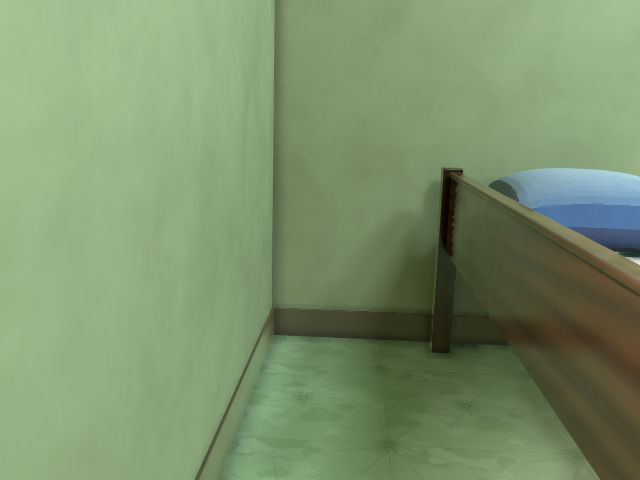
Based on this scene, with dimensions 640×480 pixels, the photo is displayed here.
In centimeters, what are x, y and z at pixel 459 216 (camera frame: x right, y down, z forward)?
(35.6, -6.0, 154.1)

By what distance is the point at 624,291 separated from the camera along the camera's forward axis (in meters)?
0.600

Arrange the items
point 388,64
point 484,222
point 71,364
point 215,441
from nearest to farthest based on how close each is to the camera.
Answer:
point 71,364, point 215,441, point 484,222, point 388,64

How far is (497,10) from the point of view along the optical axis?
1699 mm

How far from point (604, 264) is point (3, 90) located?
579 millimetres

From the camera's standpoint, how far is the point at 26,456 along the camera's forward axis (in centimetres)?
46.8

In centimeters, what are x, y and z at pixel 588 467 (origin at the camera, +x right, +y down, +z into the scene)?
(54.5, 46.2, 122.4)

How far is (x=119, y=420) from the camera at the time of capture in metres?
0.658

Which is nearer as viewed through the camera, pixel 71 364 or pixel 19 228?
pixel 19 228

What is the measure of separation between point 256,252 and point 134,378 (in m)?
0.877

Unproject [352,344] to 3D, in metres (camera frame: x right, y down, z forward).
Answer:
(0.100, 0.322, 1.858)

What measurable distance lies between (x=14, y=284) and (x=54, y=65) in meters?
0.180

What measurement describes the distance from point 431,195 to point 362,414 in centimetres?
71.1

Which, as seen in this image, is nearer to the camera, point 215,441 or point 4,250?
point 4,250

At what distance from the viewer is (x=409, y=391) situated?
154.6 cm

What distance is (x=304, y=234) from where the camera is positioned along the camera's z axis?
6.096 feet

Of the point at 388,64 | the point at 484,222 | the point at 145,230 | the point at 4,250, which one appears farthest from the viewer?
the point at 388,64

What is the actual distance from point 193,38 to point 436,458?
93.0 centimetres

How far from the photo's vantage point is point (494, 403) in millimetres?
1492

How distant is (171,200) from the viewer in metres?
0.817

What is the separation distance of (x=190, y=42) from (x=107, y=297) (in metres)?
0.439

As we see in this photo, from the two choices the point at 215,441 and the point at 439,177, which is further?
the point at 439,177

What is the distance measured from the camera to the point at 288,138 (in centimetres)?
180.3
